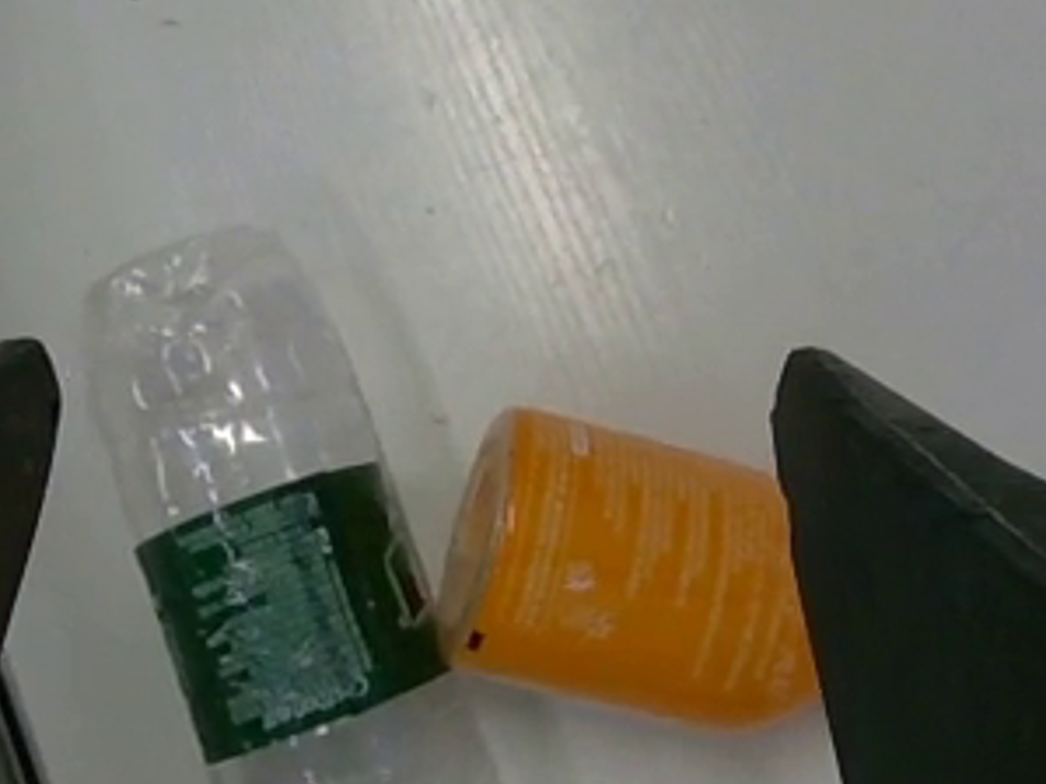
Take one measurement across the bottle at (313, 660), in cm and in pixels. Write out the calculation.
Real size ≈ 5.9 cm
Edge pixels: (191, 702), (433, 621)
Size in pixels = √((433 − 191)² + (702 − 621)²) = 255 px
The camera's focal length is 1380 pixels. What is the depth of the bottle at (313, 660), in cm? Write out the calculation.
Depth = focal length × real size ÷ size in pixels = 1380 × 5.9 ÷ 255 = 31.9 cm
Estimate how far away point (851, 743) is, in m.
0.121
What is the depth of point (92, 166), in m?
0.409
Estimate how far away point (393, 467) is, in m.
0.379
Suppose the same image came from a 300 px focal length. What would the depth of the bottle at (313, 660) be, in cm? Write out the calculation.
Depth = focal length × real size ÷ size in pixels = 300 × 5.9 ÷ 255 = 6.9 cm
